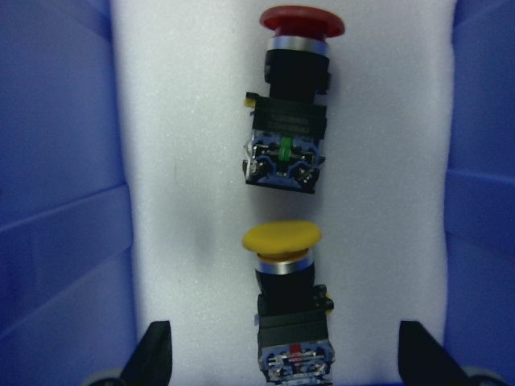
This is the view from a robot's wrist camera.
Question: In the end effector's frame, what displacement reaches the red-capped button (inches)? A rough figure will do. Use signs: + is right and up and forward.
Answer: (0, 5, 0)

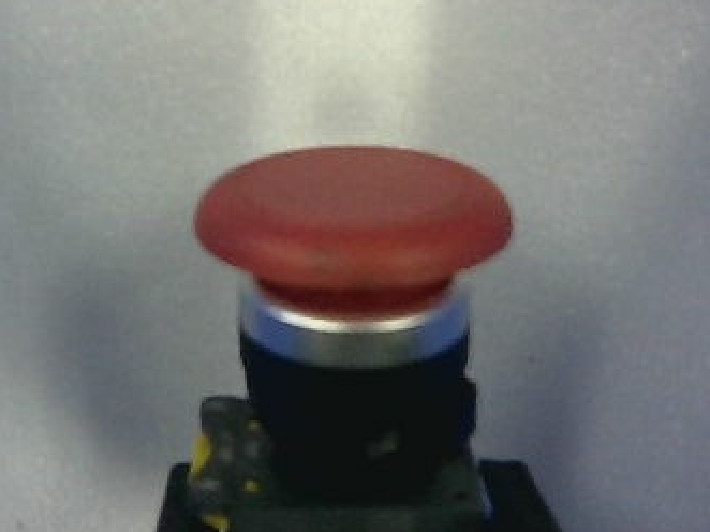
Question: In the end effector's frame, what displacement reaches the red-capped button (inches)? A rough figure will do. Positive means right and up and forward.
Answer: (0, 2, -1)

